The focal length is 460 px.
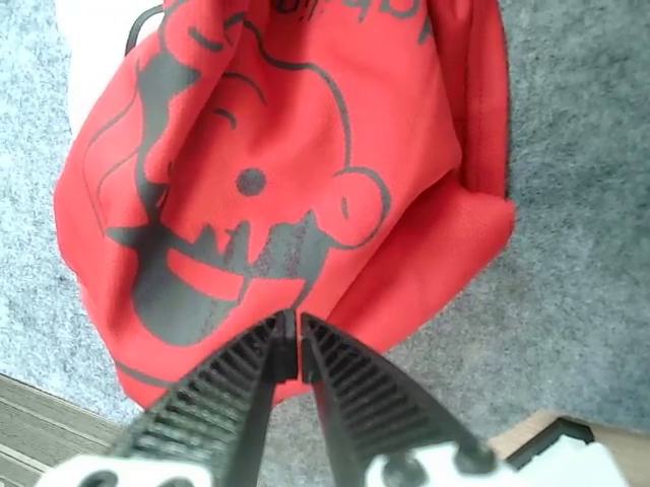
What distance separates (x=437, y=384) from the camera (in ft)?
0.729

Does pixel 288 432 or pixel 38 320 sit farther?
pixel 38 320

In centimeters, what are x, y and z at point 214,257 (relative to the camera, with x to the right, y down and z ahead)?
(-3.7, 0.4, 15.7)

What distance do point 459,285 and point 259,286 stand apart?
7.4 cm

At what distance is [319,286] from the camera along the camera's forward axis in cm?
15.2

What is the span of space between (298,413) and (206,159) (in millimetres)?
152

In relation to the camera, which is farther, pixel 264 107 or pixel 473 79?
pixel 473 79

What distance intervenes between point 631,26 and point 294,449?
0.819ft

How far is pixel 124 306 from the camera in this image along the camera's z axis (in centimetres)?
15.8

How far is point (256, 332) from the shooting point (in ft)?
0.397

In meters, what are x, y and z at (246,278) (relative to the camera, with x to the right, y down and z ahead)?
(-0.026, 0.011, 0.153)

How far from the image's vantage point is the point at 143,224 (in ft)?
0.487

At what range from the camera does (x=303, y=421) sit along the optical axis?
24.4 centimetres

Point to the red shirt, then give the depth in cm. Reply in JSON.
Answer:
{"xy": [285, 152], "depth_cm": 14.9}

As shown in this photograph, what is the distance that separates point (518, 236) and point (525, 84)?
2.54 inches

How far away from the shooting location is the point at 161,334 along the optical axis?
158mm

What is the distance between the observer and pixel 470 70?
7.64 inches

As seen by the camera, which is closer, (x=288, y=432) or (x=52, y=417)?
(x=288, y=432)
